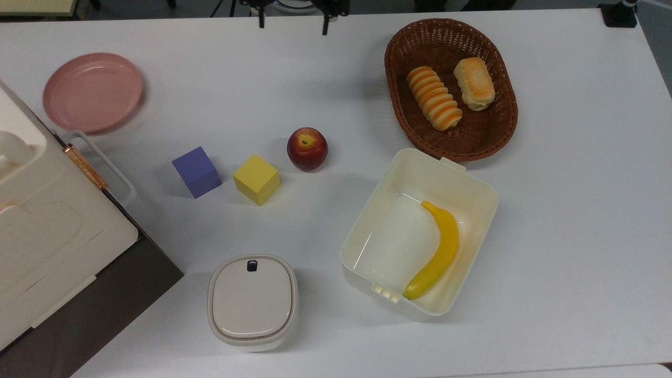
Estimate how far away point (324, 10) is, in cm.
64.5
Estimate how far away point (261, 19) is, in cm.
66.7
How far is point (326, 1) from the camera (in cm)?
65.5
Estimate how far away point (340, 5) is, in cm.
63.6
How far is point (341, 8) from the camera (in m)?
0.641
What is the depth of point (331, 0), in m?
0.653
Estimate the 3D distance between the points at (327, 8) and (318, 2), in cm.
1.9
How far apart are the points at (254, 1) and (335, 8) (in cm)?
11.0
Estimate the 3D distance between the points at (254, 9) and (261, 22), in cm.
2.9
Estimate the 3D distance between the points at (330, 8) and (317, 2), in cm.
2.8
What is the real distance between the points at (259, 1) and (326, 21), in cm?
9.7
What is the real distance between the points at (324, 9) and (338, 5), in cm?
2.1
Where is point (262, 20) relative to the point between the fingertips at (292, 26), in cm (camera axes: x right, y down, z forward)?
-4.2, -0.1, -2.0
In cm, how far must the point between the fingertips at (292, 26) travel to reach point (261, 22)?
4.7
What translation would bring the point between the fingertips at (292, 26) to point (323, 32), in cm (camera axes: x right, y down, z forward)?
4.6, 1.1, -0.6
